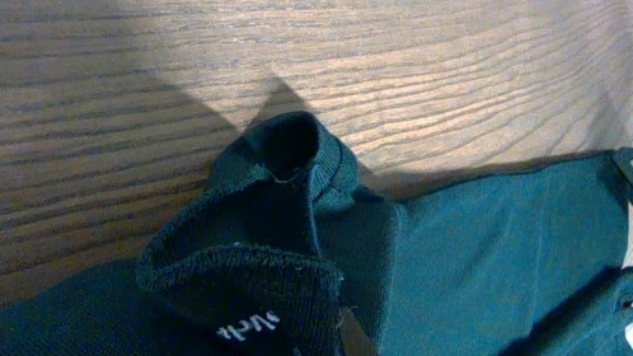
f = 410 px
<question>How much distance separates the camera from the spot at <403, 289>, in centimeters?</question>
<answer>22.7 centimeters</answer>
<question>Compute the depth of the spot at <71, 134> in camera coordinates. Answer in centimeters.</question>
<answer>13.9 centimeters</answer>
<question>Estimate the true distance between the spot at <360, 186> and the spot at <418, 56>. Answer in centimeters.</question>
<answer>9.0 centimeters</answer>
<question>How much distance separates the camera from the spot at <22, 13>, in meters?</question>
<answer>0.129 meters</answer>
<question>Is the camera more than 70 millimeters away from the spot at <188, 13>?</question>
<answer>Yes</answer>
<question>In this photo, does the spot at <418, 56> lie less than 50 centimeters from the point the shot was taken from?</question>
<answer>Yes</answer>
